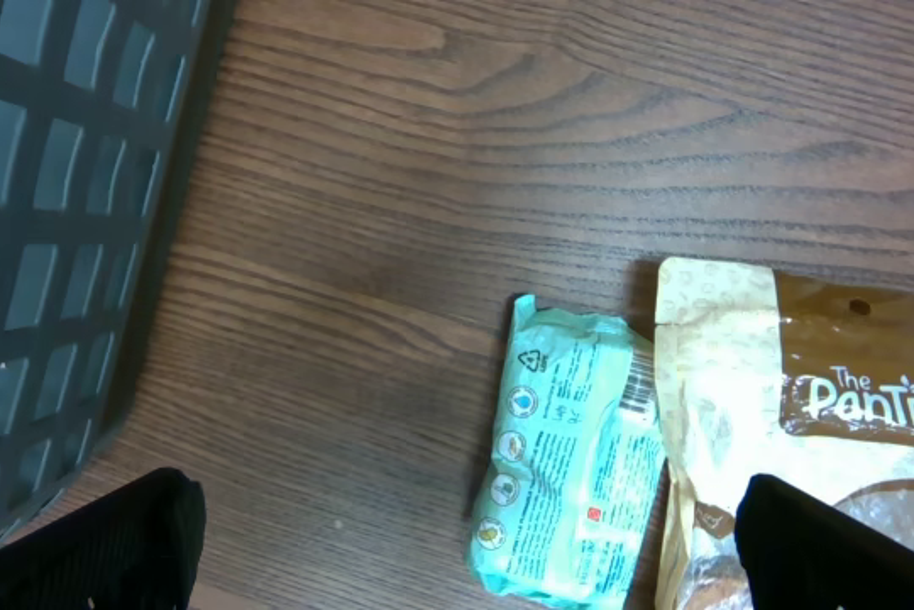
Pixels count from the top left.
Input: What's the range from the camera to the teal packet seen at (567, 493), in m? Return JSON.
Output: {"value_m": 0.226}
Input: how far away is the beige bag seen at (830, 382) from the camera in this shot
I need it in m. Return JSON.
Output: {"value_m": 0.198}
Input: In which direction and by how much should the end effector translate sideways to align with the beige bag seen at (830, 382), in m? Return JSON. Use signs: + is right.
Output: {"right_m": 0.134}
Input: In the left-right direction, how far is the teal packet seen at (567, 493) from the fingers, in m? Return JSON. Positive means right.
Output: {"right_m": 0.044}
